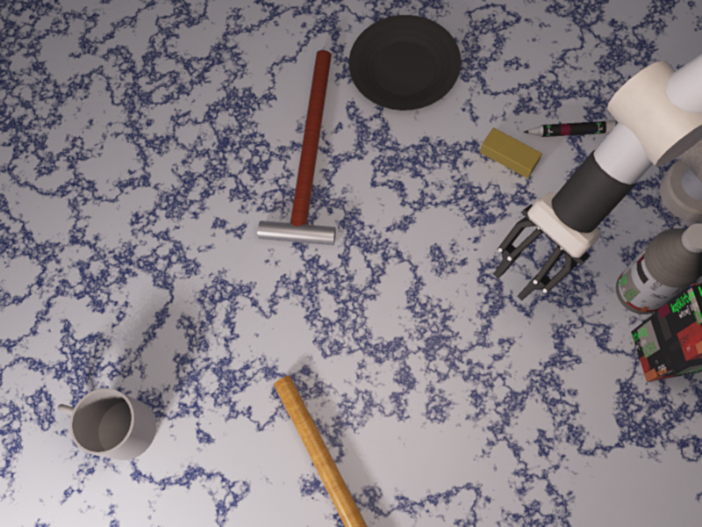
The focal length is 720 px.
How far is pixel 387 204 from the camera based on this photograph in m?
1.071

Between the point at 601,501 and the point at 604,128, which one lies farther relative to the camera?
the point at 604,128

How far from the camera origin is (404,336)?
1003 mm

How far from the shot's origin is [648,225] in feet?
3.399

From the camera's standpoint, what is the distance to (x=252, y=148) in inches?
43.88

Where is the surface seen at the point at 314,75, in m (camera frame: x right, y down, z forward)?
(-0.057, -0.291, 1.125)

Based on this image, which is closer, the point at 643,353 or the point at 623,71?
the point at 643,353

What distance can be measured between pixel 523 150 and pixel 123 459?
0.705 meters

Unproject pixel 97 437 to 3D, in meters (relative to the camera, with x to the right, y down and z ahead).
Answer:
(-0.340, 0.234, 0.973)

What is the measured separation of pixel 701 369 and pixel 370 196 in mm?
505

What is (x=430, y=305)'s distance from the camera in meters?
1.016

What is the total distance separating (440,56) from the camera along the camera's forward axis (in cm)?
114.0

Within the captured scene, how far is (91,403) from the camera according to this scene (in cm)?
93.5

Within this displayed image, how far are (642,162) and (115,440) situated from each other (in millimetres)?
741

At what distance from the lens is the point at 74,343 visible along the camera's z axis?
1.028 m

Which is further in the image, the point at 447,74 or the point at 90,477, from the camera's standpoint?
the point at 447,74

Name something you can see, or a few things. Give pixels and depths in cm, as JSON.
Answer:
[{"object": "mug", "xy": [111, 424], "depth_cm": 98.2}, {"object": "marker", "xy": [573, 128], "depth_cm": 107.4}, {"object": "hammer", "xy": [306, 170], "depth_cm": 106.8}, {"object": "plate", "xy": [404, 62], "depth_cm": 114.5}]

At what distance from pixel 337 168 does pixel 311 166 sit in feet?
0.140
